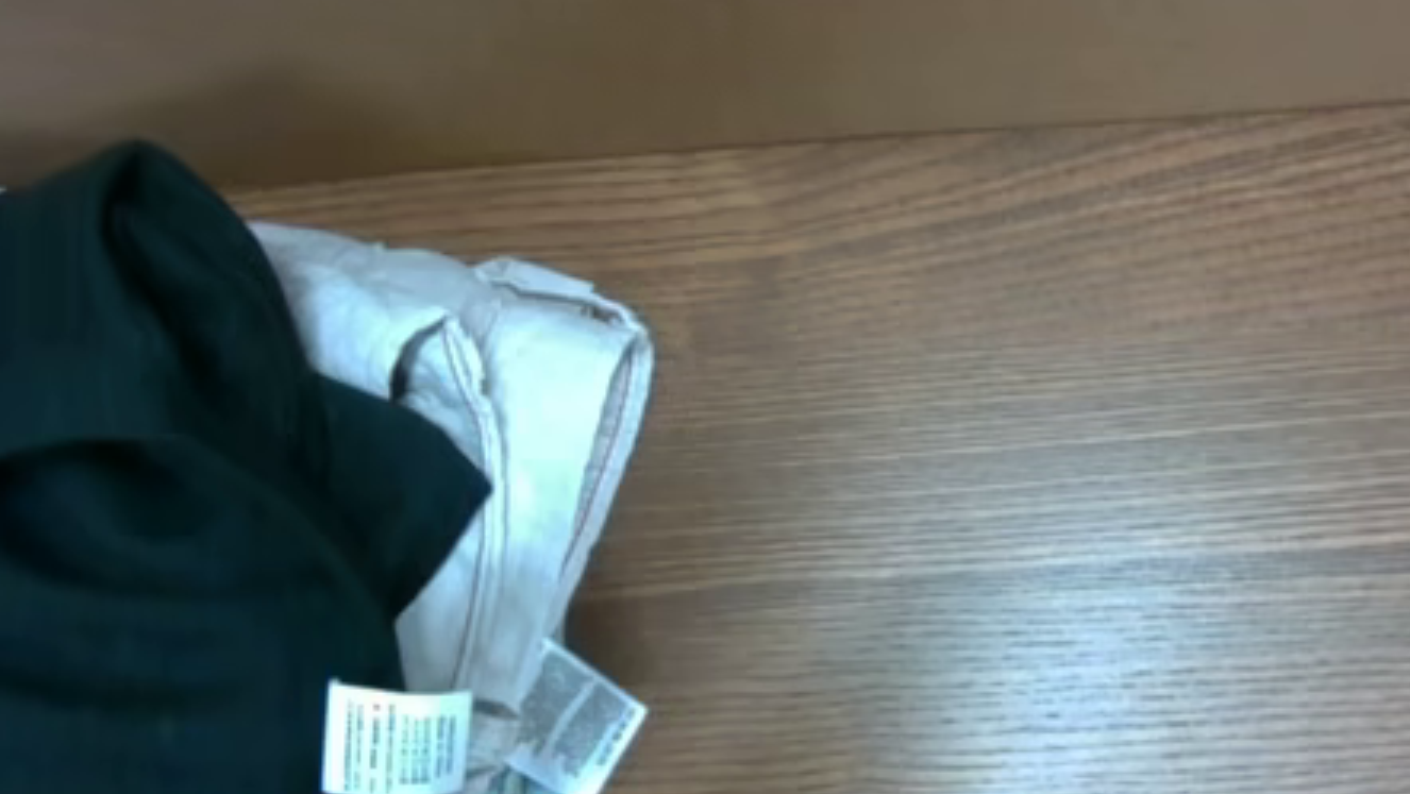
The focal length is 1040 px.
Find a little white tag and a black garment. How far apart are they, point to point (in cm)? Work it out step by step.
Little white tag: pixel (397, 735), depth ≈ 23.6 cm
Black garment: pixel (119, 527), depth ≈ 22.3 cm
Difference across the image ≈ 7.3 cm
Depth difference = 23.6 - 22.3 = 1.3 cm
Straight-line distance = sqrt(difference across the image^2 + depth difference^2) = sqrt(7.3^2 + 1.3^2) = 7.4 cm
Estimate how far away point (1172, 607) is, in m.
0.351
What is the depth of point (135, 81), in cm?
31.3
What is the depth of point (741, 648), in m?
0.355
